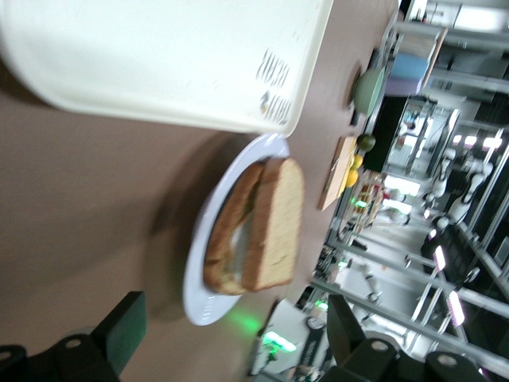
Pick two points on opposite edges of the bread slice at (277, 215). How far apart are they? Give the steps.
True size ≈ 13.5 cm
Edge pixels: (265, 288), (287, 159)
Apparent size = √((287 − 265)² + (288 − 159)²) = 131 px
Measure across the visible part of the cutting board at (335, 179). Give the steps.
True size ≈ 24.2 cm
Edge pixels: (328, 206), (348, 137)
Apparent size = √((348 − 328)² + (206 − 137)²) = 72 px
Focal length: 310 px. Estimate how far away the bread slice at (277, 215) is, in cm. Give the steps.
Distance = focal length × true size ÷ apparent size = 310 × 13.5 ÷ 131 = 31.9 cm
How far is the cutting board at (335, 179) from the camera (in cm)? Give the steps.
Distance = focal length × true size ÷ apparent size = 310 × 24.2 ÷ 72 = 104.2 cm
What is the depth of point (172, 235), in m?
0.27
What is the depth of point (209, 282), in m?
0.32
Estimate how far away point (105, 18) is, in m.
0.15
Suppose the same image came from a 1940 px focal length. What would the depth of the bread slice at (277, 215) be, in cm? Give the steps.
Distance = focal length × true size ÷ apparent size = 1940 × 13.5 ÷ 131 = 199.9 cm
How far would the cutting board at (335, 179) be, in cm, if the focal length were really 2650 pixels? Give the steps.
Distance = focal length × true size ÷ apparent size = 2650 × 24.2 ÷ 72 = 890.7 cm
